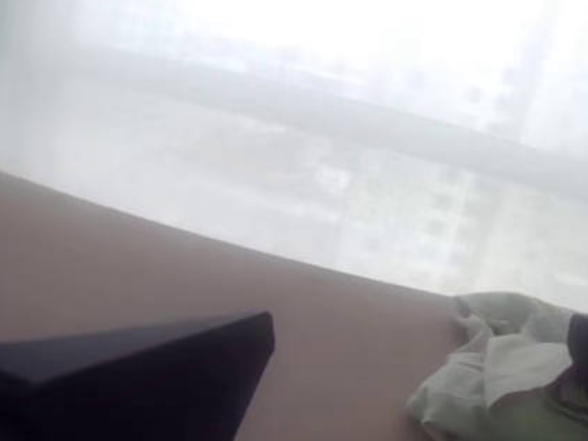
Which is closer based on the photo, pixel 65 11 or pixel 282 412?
pixel 282 412

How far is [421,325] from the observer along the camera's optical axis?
0.492 metres

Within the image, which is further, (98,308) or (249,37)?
(249,37)

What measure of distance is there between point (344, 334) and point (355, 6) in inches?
18.22

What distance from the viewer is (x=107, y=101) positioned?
767mm

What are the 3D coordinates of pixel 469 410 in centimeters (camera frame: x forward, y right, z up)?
(29.4, 11.2, -13.1)

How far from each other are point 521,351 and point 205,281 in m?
0.318

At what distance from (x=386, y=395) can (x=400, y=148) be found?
1.359 ft

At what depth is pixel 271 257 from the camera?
592 mm

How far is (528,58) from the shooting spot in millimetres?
606

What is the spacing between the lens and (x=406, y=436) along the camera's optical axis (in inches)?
12.75

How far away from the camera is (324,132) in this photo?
70.9 cm

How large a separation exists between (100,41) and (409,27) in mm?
515

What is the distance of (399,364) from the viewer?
1.355 feet

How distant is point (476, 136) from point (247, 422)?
1.717 ft

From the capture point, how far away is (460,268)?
71.7cm

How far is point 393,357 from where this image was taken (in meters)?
0.424

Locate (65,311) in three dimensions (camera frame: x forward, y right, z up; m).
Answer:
(0.393, -0.209, -0.079)

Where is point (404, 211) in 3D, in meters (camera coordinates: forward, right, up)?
(0.715, 0.167, 0.014)

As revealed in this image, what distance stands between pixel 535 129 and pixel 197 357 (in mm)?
680

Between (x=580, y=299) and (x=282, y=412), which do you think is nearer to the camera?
(x=282, y=412)

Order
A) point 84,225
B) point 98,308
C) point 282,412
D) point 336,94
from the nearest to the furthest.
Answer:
point 282,412, point 98,308, point 84,225, point 336,94

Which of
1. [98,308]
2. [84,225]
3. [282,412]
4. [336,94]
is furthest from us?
[336,94]
